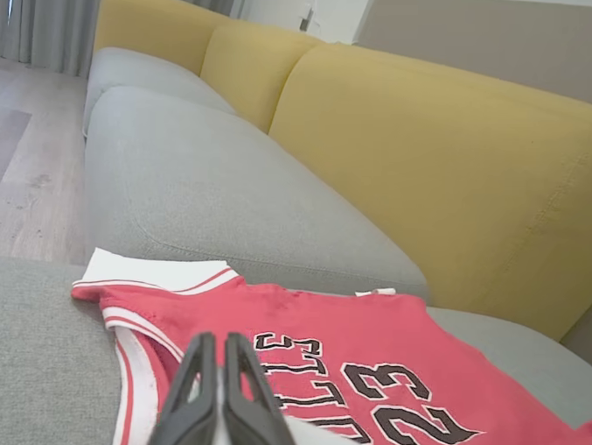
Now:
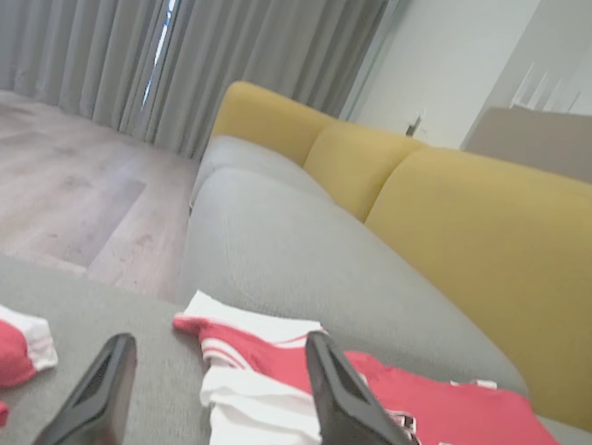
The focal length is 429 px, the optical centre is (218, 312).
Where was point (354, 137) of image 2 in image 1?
[248, 37]
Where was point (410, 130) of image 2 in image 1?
[303, 25]
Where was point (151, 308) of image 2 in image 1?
[47, 278]
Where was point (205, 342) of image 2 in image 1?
[106, 312]
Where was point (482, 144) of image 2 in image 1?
[374, 36]
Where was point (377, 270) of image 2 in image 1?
[282, 186]
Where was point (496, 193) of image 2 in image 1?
[388, 90]
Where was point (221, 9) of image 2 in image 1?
out of view
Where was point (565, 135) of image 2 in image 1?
[449, 20]
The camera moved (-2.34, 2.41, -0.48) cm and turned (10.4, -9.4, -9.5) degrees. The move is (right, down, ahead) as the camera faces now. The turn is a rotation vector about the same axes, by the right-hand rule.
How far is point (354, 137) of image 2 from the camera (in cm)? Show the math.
Match in image 1: (248, 37)
Lens distortion: small
With the camera's turn undone = (248, 37) rotated by (-10.4, 9.4, 9.5) degrees = (351, 143)
Shift in y = 143 − 137 = 6 px, too small to triangulate
Estimated depth ≈ 198.5 cm
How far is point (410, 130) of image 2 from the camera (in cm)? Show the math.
Match in image 1: (303, 25)
Lens distortion: small
With the camera's turn undone = (303, 25) rotated by (-10.4, 9.4, 9.5) degrees = (406, 137)
Shift in y = 137 − 130 = 7 px, too small to triangulate
Estimated depth ≈ 216.4 cm
